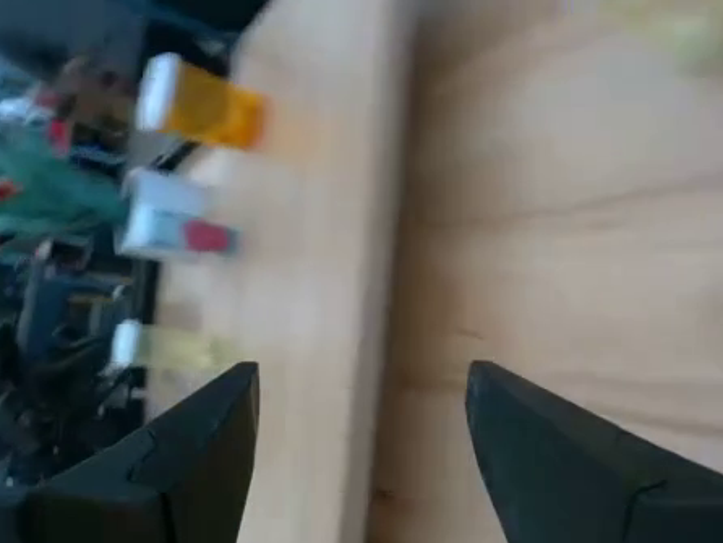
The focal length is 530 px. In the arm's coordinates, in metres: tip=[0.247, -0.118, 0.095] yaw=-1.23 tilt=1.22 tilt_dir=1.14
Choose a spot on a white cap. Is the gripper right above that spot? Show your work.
White cap: at (158, 86)
Spot straight below the gripper: (664, 413)
Gap right in the picture: about -0.190 m
Gap up in the picture: about 0.217 m
Picture right, in the arm's axes = (cos(yaw), sin(yaw)) = (cos(-1.23), sin(-1.23)) = (0.334, -0.942)
Picture up, in the arm's axes = (-sin(yaw), cos(yaw)) = (0.942, 0.334)
Move = gap right * picture right + gap up * picture up = -0.190 * (0.334, -0.942) + 0.217 * (0.942, 0.334) = (0.141, 0.251) m
Target = tip + move = (0.247, -0.118) + (0.141, 0.251) = (0.388, 0.133) m
Length of the move = sqrt(0.141^2 + 0.251^2) = 0.288 m
Lined up (within 0.02 m)? 0.288 >= 0.02, so no
